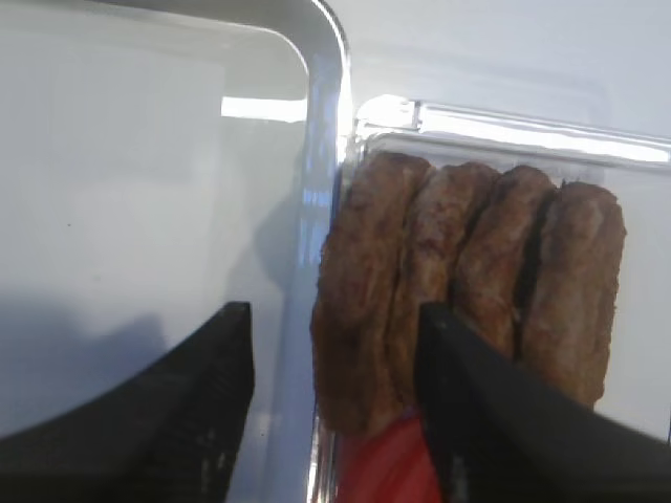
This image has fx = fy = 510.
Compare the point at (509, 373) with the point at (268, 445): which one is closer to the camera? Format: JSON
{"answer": "point at (509, 373)"}

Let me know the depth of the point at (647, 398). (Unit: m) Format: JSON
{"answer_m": 0.244}

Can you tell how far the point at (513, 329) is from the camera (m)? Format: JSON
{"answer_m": 0.157}

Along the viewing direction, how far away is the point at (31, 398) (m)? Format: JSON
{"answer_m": 0.181}

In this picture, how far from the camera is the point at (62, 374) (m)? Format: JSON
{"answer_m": 0.183}

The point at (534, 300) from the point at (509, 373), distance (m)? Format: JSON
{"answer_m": 0.078}

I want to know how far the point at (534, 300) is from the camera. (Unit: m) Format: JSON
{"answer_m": 0.156}

